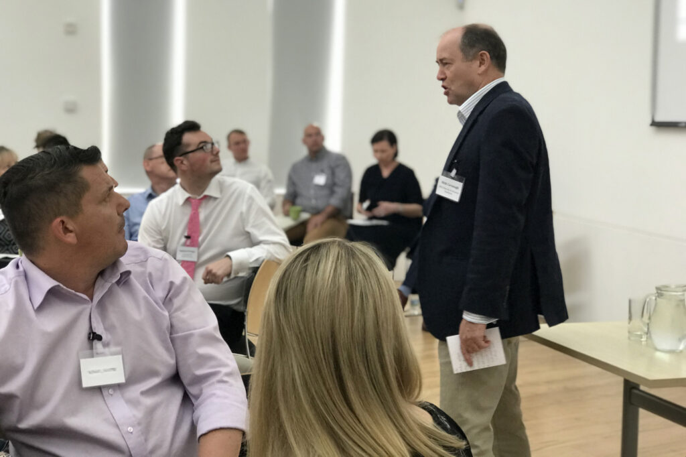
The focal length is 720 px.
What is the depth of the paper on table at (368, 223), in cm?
669.7
